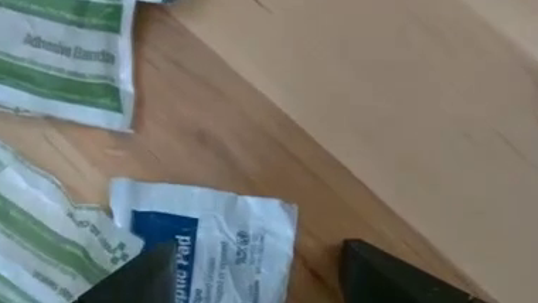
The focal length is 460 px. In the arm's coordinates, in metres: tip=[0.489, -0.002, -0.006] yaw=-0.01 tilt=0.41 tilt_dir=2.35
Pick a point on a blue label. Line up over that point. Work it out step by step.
Blue label: at (159, 227)
Where the gripper would land: (269, 252)
Gap right in the image ~ -0.028 m
Gap up in the image ~ 0.005 m
Image right, in the arm's axes = (cos(yaw), sin(yaw)) = (cos(-0.01), sin(-0.01)) = (1.000, -0.010)
Image up, in the arm's axes = (-sin(yaw), cos(yaw)) = (0.010, 1.000)
Move = gap right * image right + gap up * image up = -0.028 * (1.000, -0.010) + 0.005 * (0.010, 1.000) = (-0.028, 0.005) m
New position = tip + move = (0.489, -0.002) + (-0.028, 0.005) = (0.461, 0.003) m
Distance to move = sqrt((-0.028)**2 + 0.005**2) = 0.028 m
Lined up already (within 0.02 m)? 0.028 >= 0.02, so no
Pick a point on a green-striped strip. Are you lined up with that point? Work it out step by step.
Green-striped strip: at (87, 14)
Where the gripper would land: (269, 252)
Gap right in the image ~ -0.046 m
Gap up in the image ~ 0.059 m
Image right, in the arm's axes = (cos(yaw), sin(yaw)) = (cos(-0.01), sin(-0.01)) = (1.000, -0.010)
Image up, in the arm's axes = (-sin(yaw), cos(yaw)) = (0.010, 1.000)
Move = gap right * image right + gap up * image up = -0.046 * (1.000, -0.010) + 0.059 * (0.010, 1.000) = (-0.045, 0.059) m
New position = tip + move = (0.489, -0.002) + (-0.045, 0.059) = (0.444, 0.057) m
Distance to move = sqrt((-0.045)**2 + 0.059**2) = 0.074 m
Lined up (within 0.02 m)? 0.074 >= 0.02, so no
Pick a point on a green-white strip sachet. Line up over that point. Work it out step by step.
Green-white strip sachet: at (4, 27)
Where the gripper would land: (269, 252)
Gap right in the image ~ -0.070 m
Gap up in the image ~ 0.056 m
Image right, in the arm's axes = (cos(yaw), sin(yaw)) = (cos(-0.01), sin(-0.01)) = (1.000, -0.010)
Image up, in the arm's axes = (-sin(yaw), cos(yaw)) = (0.010, 1.000)
Move = gap right * image right + gap up * image up = -0.070 * (1.000, -0.010) + 0.056 * (0.010, 1.000) = (-0.069, 0.057) m
New position = tip + move = (0.489, -0.002) + (-0.069, 0.057) = (0.420, 0.055) m
Distance to move = sqrt((-0.069)**2 + 0.057**2) = 0.089 m
Lined up already (within 0.02 m)? 0.089 >= 0.02, so no
